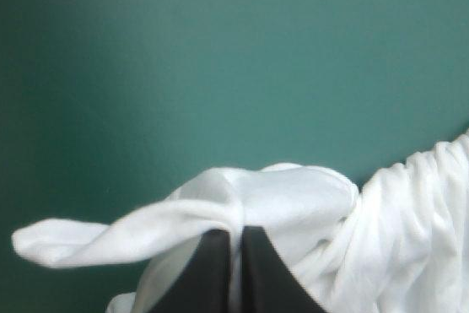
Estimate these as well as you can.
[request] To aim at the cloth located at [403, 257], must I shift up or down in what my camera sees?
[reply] down
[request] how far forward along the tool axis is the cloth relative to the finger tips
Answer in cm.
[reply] 12.9
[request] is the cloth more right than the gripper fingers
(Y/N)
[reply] Y
